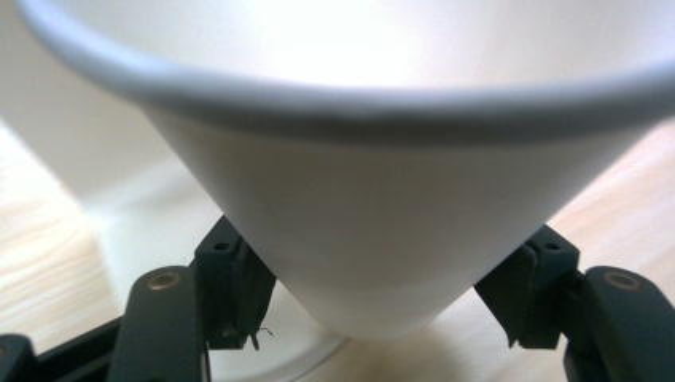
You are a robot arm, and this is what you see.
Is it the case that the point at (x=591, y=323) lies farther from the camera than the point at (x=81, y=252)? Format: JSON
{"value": false}
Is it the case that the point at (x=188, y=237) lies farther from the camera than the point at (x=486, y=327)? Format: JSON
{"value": true}
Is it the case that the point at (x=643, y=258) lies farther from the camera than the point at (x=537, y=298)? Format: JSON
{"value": true}
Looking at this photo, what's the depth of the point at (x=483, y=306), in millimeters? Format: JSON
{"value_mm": 132}
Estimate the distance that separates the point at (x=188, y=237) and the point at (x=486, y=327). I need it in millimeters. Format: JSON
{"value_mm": 142}
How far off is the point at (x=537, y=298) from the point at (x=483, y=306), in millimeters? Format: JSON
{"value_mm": 65}
